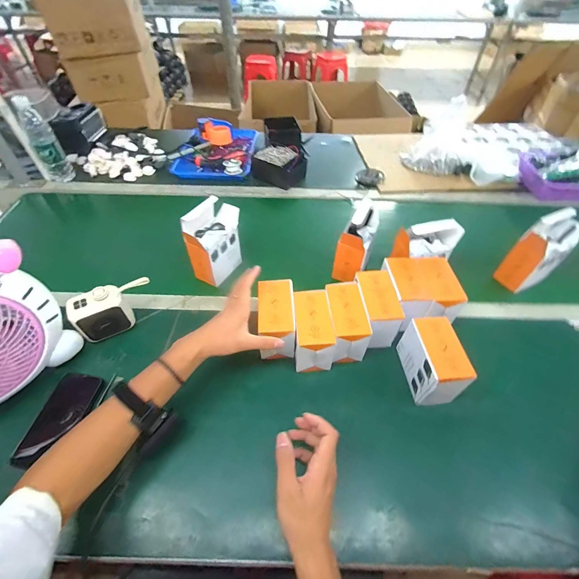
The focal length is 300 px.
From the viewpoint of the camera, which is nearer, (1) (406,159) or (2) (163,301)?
(2) (163,301)

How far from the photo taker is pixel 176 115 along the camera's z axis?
2.207 meters

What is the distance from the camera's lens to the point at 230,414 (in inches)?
20.04

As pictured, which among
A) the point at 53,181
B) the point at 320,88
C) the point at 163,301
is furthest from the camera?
the point at 320,88

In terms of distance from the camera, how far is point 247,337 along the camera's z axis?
1.609 ft

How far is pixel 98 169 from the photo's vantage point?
1029 mm

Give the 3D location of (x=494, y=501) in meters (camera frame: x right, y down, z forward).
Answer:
(0.296, 0.306, 0.440)

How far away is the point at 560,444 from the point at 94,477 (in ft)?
2.186

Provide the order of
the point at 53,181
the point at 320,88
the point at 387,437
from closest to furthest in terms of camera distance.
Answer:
the point at 387,437
the point at 53,181
the point at 320,88

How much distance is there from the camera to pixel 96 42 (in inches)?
54.49

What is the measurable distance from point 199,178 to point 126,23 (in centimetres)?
98.3

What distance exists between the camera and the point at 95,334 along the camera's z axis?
22.92 inches

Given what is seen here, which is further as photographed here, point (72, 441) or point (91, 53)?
point (91, 53)

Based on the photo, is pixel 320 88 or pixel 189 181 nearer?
pixel 189 181

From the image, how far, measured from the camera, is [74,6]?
1.267 metres

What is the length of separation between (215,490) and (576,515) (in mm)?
519

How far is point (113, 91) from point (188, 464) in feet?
5.957

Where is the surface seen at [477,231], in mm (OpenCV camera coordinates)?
(528, -164, 858)

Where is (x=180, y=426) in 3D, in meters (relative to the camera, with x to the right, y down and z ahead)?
(-0.175, 0.220, 0.489)

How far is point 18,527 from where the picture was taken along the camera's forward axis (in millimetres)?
292

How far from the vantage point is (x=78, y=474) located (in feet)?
1.202

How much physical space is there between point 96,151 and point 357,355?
113.8 centimetres

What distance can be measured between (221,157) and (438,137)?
0.764 metres
